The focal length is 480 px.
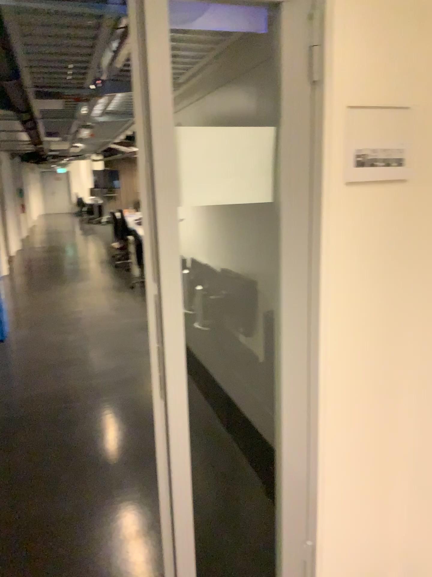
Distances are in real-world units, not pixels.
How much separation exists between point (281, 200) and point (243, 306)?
140cm

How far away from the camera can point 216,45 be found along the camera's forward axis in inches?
95.0

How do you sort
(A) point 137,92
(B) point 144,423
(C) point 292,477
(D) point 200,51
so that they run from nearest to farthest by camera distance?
(A) point 137,92 < (C) point 292,477 < (D) point 200,51 < (B) point 144,423

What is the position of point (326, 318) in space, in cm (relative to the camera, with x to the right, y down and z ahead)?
(35, 11, 152)

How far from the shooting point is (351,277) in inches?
59.4

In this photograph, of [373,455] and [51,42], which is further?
[51,42]

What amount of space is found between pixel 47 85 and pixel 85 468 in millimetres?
2238

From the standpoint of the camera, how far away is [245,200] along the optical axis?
140 cm

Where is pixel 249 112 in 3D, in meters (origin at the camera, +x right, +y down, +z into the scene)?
(0.21, -1.01, 2.88)

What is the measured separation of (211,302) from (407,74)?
73.0 inches

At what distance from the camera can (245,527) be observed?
7.04 ft

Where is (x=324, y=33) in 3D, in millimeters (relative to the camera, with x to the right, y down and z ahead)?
(295, -670, 1302)

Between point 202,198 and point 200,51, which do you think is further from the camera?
point 200,51

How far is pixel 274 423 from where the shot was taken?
1.55 meters

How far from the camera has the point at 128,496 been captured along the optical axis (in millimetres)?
2367

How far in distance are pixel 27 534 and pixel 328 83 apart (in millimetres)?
2173

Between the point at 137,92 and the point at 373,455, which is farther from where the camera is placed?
the point at 373,455

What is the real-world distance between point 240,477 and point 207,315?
0.98 metres

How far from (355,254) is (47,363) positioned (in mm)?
3234

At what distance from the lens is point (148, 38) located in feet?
4.03

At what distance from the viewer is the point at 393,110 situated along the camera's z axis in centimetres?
139

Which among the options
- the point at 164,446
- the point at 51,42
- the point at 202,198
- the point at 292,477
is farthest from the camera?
the point at 51,42

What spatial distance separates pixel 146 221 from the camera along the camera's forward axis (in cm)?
132
